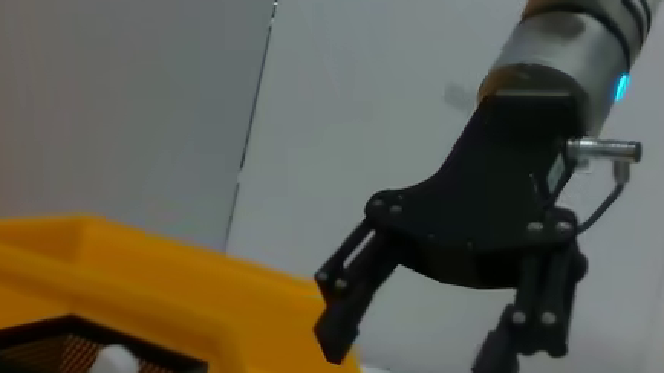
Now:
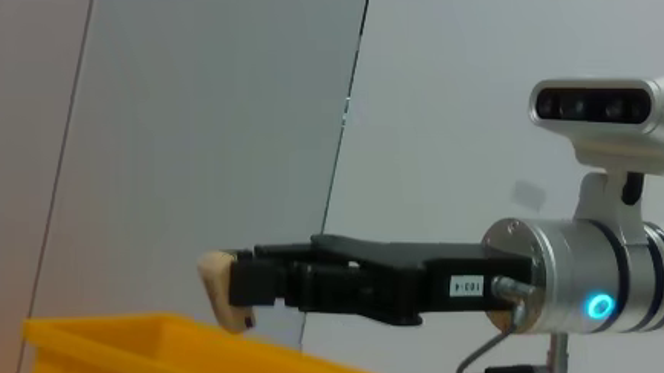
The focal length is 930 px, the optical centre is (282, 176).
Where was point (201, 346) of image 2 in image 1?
[122, 250]
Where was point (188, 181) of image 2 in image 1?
[109, 77]
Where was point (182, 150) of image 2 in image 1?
[102, 43]
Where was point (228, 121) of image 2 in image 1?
[152, 14]
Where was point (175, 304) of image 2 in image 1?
[94, 208]
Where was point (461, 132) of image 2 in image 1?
[394, 33]
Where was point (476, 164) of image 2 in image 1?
[408, 67]
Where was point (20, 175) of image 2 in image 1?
out of view
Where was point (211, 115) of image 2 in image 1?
[133, 7]
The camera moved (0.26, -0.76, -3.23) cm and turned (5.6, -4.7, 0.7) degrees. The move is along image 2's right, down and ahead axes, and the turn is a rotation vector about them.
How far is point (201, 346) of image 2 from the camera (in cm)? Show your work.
Match in image 1: (122, 250)
Lens distortion: small
With the camera's turn undone = (122, 250) rotated by (-5.6, 4.7, -0.7) degrees = (200, 343)
Shift in y = 343 - 346 = -3 px, too small to triangulate
Estimated depth: about 62.5 cm
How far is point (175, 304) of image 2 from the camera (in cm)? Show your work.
Match in image 1: (94, 208)
Lens distortion: small
With the camera's turn undone = (94, 208) rotated by (-5.6, 4.7, -0.7) degrees = (172, 300)
Shift in y = 300 - 304 = -4 px, too small to triangulate
Estimated depth: about 75.4 cm
